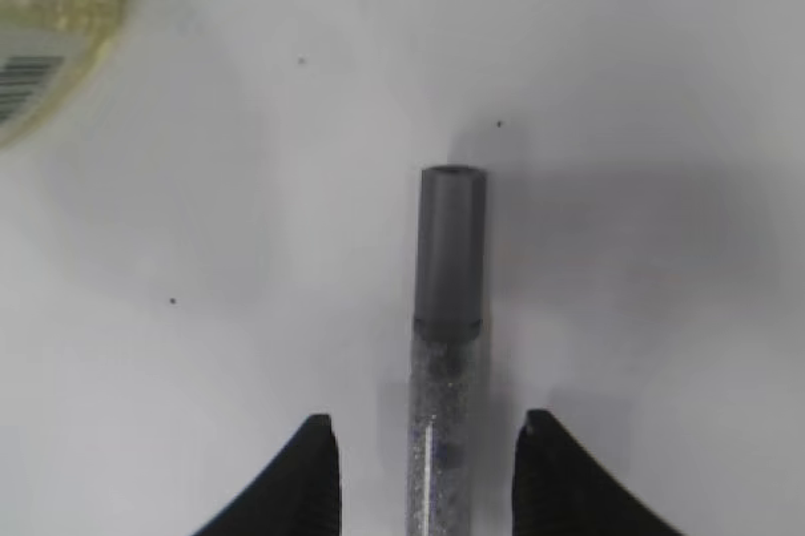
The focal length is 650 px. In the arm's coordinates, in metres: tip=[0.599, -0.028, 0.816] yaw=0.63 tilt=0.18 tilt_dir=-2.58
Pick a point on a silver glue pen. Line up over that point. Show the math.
Silver glue pen: at (450, 242)
Where the gripper would land: (428, 408)
Gap right in the picture ≈ 0.003 m
Gap up in the picture ≈ 0.033 m
Picture right, in the arm's axes = (cos(yaw), sin(yaw)) = (cos(0.63), sin(0.63)) = (0.808, 0.589)
Picture up, in the arm's axes = (-sin(yaw), cos(yaw)) = (-0.589, 0.808)
Move = gap right * picture right + gap up * picture up = 0.003 * (0.808, 0.589) + 0.033 * (-0.589, 0.808) = (-0.017, 0.028) m
Target = tip + move = (0.599, -0.028) + (-0.017, 0.028) = (0.582, 0.000) m
Length of the move = sqrt((-0.017)^2 + 0.028^2) = 0.033 m
Lined up already (within 0.02 m)? 0.033 >= 0.02, so no
